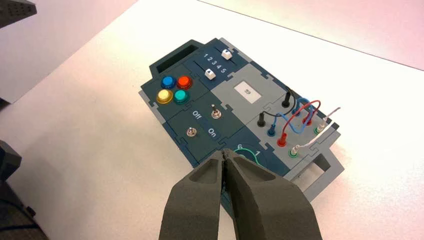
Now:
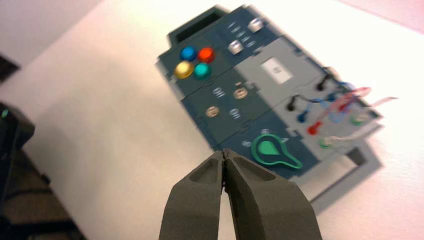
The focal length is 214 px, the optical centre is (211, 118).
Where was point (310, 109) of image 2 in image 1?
[277, 123]
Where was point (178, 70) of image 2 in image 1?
[159, 97]
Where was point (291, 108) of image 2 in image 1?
[262, 123]
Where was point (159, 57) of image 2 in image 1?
[141, 86]
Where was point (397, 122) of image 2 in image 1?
[357, 131]
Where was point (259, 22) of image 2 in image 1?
[230, 51]
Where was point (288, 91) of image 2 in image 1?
[258, 109]
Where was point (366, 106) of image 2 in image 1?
[323, 117]
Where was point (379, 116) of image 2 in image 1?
[334, 125]
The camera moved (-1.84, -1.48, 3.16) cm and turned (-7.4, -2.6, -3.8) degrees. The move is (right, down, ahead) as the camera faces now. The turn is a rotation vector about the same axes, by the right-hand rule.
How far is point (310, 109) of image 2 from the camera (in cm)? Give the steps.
Same point in image 1: (277, 123)
Lens distortion: small
Corrected for the turn = (277, 123) rotated by (7.4, 2.6, 3.8) degrees = (289, 100)
Shift in x = 289 - 310 = -21 px
Pixels from centre = 289 - 211 = 78 px
Depth = (focal length × move right - pixels from centre × move ahead) / shift = (214 × (-1.84) - 78 × 3.16) / (-21) = (-393.76 - 246.48) / (-21) = -640.24 / (-21) = 30.5 cm
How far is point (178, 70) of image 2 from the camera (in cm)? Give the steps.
Same point in image 1: (159, 97)
Lens distortion: small
Corrected for the turn = (159, 97) rotated by (7.4, 2.6, 3.8) degrees = (171, 66)
Shift in x = 171 - 178 = -7 px, too small to triangulate
Depth ≈ 36.8 cm
